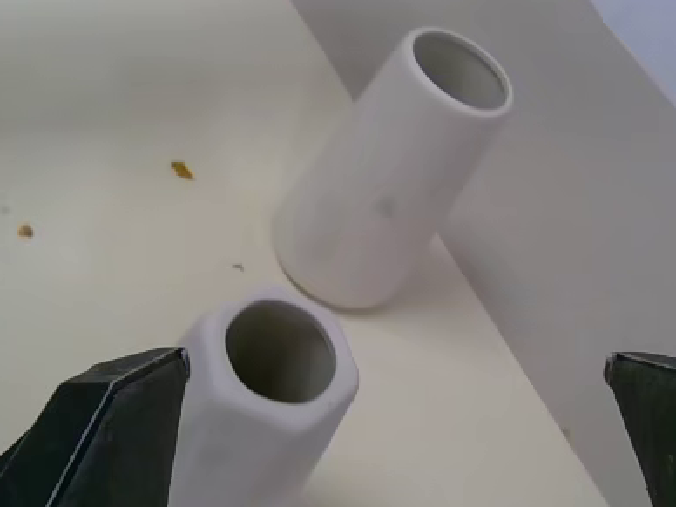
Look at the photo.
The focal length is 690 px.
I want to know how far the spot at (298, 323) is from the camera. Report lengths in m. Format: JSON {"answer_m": 0.187}
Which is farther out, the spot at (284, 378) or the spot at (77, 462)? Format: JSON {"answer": "spot at (284, 378)"}
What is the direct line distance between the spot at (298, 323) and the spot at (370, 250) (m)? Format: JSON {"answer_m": 0.166}
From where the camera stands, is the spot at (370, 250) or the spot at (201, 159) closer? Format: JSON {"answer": "spot at (370, 250)"}
